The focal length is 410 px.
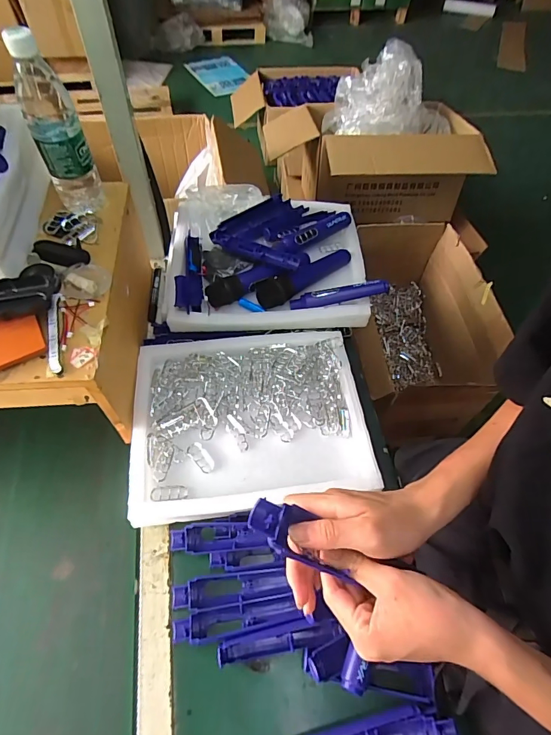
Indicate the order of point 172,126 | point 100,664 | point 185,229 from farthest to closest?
point 172,126
point 185,229
point 100,664

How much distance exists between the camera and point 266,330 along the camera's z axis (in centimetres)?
73.4

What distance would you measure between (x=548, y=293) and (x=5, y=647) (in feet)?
2.32

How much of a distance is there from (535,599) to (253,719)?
36.6cm

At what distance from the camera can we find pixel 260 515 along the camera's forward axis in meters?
0.34

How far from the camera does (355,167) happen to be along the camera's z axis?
4.101 feet

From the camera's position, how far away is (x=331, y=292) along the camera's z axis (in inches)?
28.34

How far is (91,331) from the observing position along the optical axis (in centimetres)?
52.1

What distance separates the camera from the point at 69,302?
54.5 cm

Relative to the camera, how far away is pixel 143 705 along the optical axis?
1.617 ft

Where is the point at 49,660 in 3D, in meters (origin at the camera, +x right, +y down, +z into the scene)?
(-0.275, 0.356, 0.515)

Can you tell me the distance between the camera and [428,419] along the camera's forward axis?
105.6cm

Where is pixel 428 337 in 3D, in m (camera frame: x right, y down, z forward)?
(0.487, -0.095, 1.297)

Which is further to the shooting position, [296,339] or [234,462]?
[296,339]

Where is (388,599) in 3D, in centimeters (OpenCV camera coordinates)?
(8.5, 17.3, 31.2)

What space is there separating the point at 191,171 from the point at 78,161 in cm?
68.9

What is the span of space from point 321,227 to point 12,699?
2.688 ft

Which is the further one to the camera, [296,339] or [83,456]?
[296,339]

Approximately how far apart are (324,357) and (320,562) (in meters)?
0.41

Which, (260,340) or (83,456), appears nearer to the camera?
(83,456)

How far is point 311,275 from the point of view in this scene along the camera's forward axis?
737mm

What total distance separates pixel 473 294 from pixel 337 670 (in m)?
0.91

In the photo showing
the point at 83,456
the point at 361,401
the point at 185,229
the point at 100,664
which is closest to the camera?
the point at 100,664
